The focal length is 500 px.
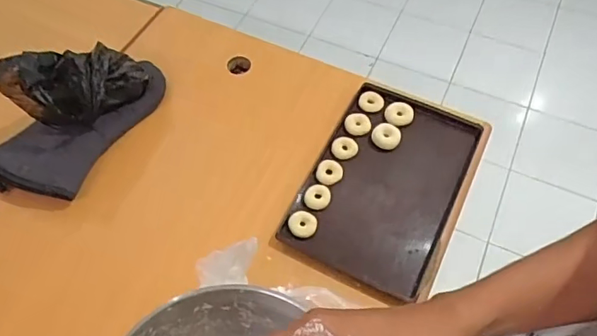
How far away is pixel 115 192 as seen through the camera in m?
0.882

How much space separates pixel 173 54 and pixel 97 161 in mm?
255

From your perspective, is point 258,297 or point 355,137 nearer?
point 258,297

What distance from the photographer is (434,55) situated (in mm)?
1946

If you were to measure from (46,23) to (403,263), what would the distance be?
916 millimetres

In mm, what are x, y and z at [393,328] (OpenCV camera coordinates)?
(61, 103, 322)

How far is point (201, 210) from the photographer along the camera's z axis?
93.4cm

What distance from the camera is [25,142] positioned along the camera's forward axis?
83.4 centimetres

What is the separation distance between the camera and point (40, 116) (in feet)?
2.670

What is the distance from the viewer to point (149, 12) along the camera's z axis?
3.502ft

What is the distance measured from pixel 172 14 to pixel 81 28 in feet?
0.756

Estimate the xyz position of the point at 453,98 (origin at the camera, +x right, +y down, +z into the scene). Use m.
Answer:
(0.601, -0.271, 1.978)

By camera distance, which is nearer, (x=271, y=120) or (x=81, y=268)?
(x=81, y=268)

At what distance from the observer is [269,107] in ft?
3.268

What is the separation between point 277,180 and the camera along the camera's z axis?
971mm

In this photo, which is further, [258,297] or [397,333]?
[258,297]

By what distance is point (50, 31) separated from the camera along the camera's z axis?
3.628 ft

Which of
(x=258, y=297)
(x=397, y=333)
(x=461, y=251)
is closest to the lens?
(x=397, y=333)

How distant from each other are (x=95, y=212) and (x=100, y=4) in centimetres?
49.3

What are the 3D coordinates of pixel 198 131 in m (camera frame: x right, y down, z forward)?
(-0.188, -0.069, 0.949)

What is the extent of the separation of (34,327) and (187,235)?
11.50 inches

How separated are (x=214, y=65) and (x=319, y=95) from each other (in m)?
0.216

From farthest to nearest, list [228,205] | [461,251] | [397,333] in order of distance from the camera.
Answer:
1. [461,251]
2. [228,205]
3. [397,333]
